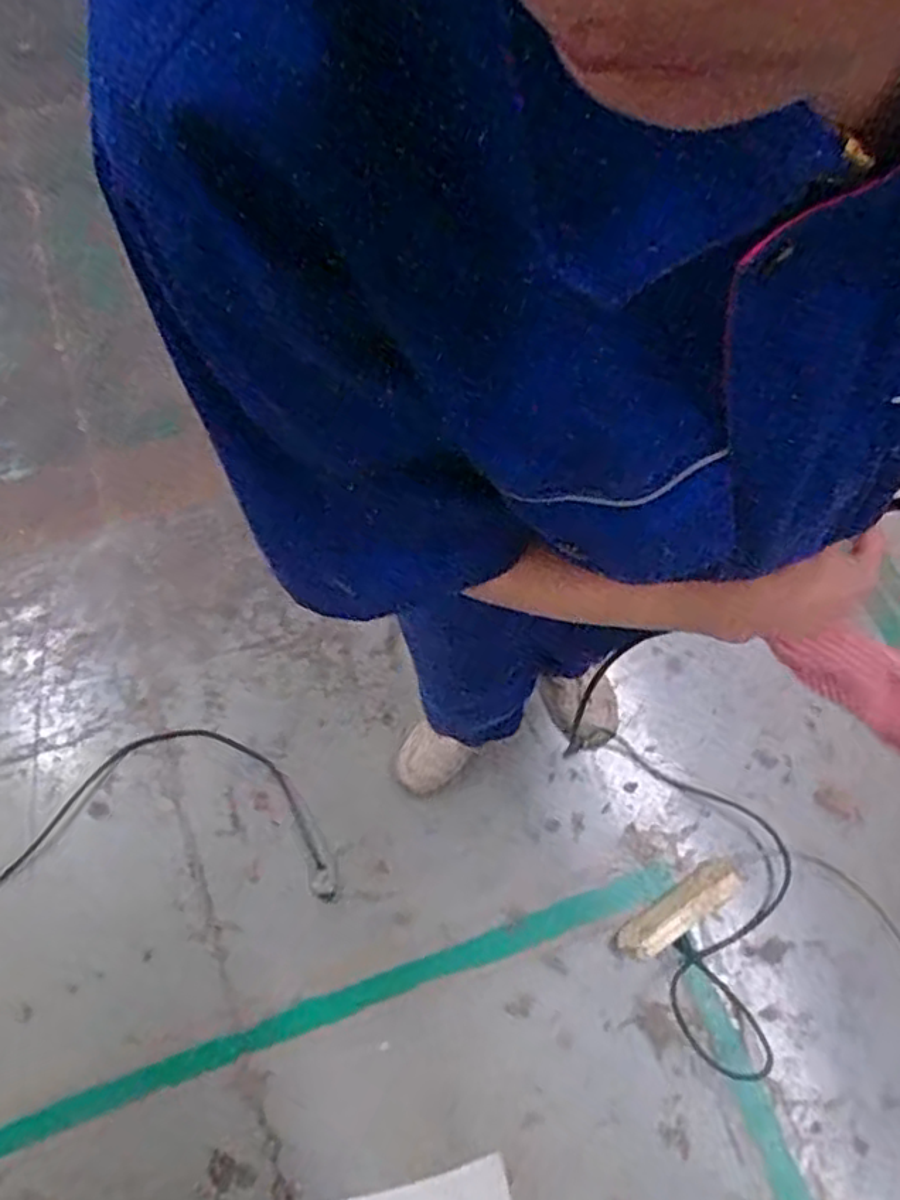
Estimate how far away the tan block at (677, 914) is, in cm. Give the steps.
Edge pixels: (624, 953), (734, 868)
Real size: about 21.8 cm
Apparent size = sqrt((734 - 624)^2 + (953 - 868)^2) = 139 px
Focal length: about 810 px
Depth = focal length * real size / apparent size = 810 * 21.8 / 139 = 127.0 cm
